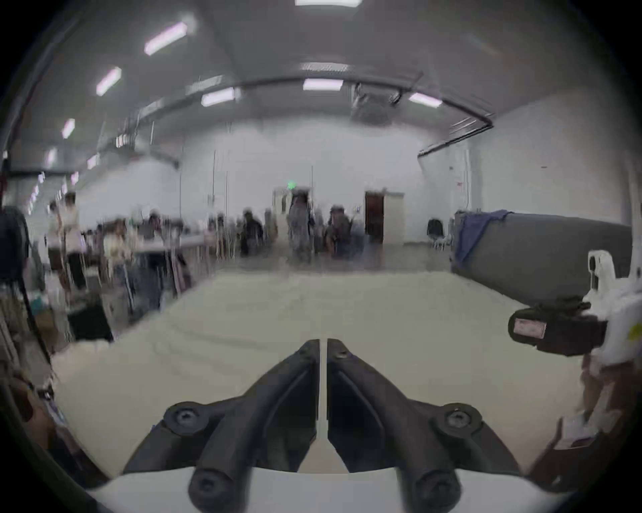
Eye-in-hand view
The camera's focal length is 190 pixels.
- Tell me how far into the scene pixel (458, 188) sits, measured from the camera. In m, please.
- Estimated at 6.34 m.
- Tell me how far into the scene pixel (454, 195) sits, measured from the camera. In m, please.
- Estimated at 6.65 m.
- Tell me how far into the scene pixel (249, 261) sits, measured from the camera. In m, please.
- Estimated at 4.33 m.
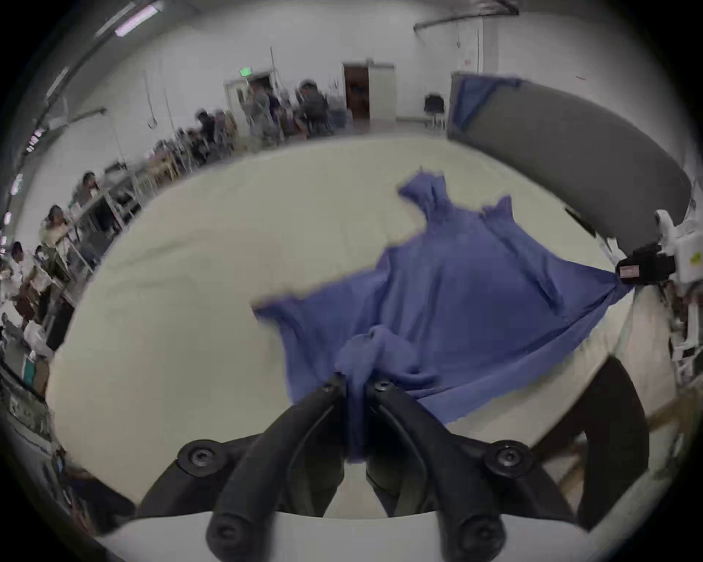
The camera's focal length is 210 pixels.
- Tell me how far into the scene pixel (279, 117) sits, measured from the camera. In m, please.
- Estimated at 2.83 m.
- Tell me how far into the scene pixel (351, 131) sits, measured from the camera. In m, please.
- Estimated at 4.01 m.
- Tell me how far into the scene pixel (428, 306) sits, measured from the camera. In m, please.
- Estimated at 0.26 m.
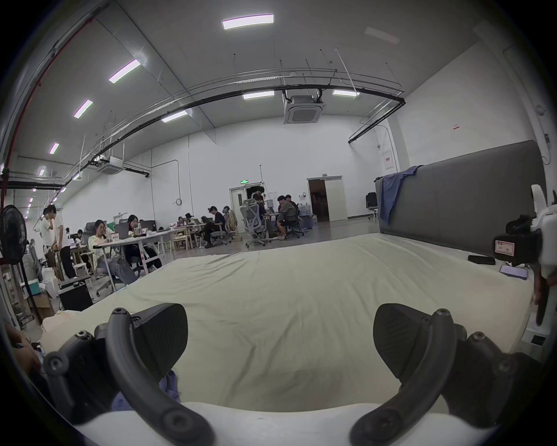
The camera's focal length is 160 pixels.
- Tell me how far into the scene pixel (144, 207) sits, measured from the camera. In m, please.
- Estimated at 6.93 m.
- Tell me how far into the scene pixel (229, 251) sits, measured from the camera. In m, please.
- Estimated at 3.90 m.
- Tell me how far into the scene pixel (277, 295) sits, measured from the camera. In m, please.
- Estimated at 0.60 m.
